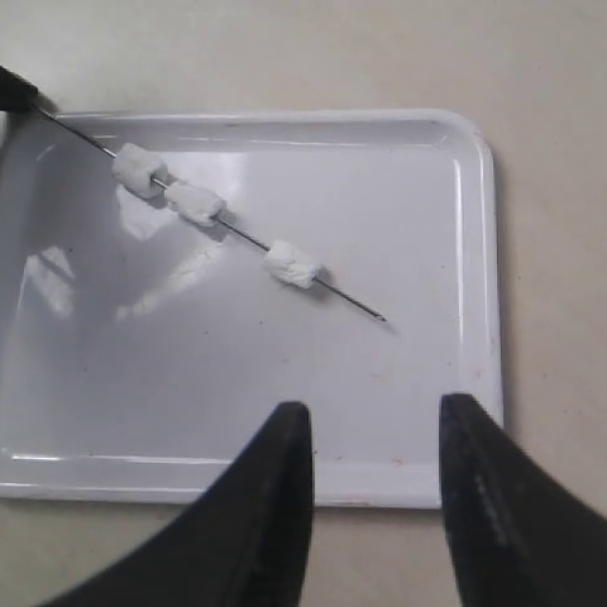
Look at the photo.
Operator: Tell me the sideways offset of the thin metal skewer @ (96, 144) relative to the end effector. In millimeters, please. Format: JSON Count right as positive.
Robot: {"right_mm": -147}
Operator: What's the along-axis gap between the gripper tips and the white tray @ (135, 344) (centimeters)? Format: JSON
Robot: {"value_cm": 18.2}
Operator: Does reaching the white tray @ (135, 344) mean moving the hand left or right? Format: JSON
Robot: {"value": "left"}
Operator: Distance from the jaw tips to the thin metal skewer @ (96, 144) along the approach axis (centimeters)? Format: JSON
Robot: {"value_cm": 24.6}
